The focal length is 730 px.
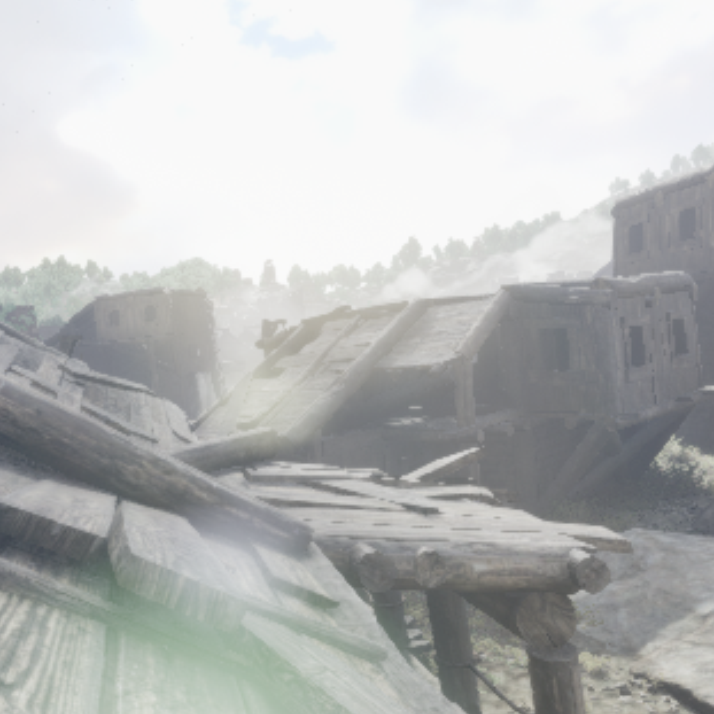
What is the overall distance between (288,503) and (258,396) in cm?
1360

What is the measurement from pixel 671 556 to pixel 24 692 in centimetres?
1304

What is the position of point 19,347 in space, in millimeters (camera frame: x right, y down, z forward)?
(-5990, -142, 12442)

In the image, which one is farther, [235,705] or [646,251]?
[646,251]

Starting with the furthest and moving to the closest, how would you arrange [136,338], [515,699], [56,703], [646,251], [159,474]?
[136,338] → [646,251] → [515,699] → [159,474] → [56,703]

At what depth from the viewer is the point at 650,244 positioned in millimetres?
27149

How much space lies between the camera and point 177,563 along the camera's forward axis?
8.01 feet

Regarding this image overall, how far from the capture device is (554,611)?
20.9 ft

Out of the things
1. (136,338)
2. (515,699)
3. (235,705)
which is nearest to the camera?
(235,705)

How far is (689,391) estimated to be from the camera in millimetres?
20290

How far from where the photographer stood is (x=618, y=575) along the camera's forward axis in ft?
43.7

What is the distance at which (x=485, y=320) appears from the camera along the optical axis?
17.8 metres

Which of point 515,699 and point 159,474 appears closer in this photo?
point 159,474

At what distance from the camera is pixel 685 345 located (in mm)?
20222

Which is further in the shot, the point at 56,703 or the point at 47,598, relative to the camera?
the point at 47,598

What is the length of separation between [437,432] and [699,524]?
6.11 meters

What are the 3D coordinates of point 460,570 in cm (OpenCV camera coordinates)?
(81, 175, 591)

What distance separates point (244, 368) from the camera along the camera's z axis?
225 ft

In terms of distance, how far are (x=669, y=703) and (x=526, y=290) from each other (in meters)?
10.8

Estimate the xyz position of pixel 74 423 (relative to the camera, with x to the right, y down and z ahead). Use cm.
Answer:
(-188, 45, 465)

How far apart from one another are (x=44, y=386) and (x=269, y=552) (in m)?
7.43

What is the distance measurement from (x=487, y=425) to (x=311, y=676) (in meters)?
15.4

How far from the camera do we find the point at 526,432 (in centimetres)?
1862
